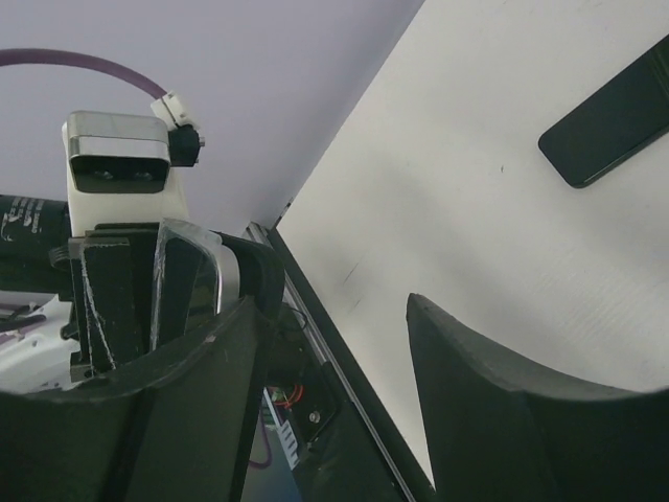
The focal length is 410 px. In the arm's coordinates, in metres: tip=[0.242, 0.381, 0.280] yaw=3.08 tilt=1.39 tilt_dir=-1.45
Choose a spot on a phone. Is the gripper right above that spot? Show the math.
Phone: at (623, 117)
Where the gripper would land: (576, 375)
Error right in the picture ≈ 0.085 m
Error up in the picture ≈ 0.202 m
Picture right, in the arm's axes = (cos(yaw), sin(yaw)) = (cos(3.08), sin(3.08)) = (-0.998, 0.062)
Picture up, in the arm's axes = (-sin(yaw), cos(yaw)) = (-0.062, -0.998)
Move = error right × picture right + error up × picture up = 0.085 × (-0.998, 0.062) + 0.202 × (-0.062, -0.998) = (-0.097, -0.196) m
New position = tip + move = (0.242, 0.381) + (-0.097, -0.196) = (0.145, 0.185) m
Length of the move = √((-0.097)² + (-0.196)²) = 0.219 m
Lined up (within 0.02 m)? 0.219 ≥ 0.02, so no
